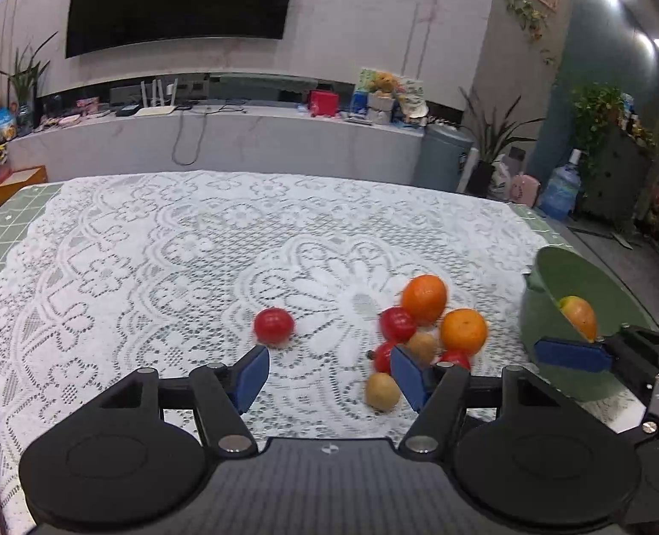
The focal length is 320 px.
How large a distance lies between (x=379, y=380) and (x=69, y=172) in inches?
72.27

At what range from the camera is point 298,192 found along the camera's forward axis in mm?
475

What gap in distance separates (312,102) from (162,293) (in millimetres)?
1524

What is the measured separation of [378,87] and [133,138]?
1302 millimetres

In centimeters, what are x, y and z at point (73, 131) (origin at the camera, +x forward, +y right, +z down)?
(110.4, -128.7, -69.9)

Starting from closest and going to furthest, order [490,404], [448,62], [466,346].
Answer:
[490,404], [466,346], [448,62]

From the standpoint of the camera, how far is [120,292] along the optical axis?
0.256 metres

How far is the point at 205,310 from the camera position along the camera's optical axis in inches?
10.32

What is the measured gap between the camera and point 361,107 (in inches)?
63.56

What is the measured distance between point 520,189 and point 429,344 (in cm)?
215.4

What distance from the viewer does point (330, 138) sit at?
148.4cm

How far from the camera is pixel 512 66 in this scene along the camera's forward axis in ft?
5.093

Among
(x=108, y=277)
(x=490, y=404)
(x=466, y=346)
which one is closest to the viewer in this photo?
(x=490, y=404)

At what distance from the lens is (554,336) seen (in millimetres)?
221

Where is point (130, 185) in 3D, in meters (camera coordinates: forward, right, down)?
(0.424, -0.317, -0.132)

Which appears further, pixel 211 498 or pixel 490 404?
pixel 490 404

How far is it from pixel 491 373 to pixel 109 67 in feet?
6.550

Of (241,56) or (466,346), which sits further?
(241,56)

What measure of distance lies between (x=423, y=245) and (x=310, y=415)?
28.6 cm

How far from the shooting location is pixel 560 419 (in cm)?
5.6

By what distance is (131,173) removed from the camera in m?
1.330

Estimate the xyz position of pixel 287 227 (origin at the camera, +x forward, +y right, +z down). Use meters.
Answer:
(0.393, -0.052, -0.050)

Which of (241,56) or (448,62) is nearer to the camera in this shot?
(241,56)
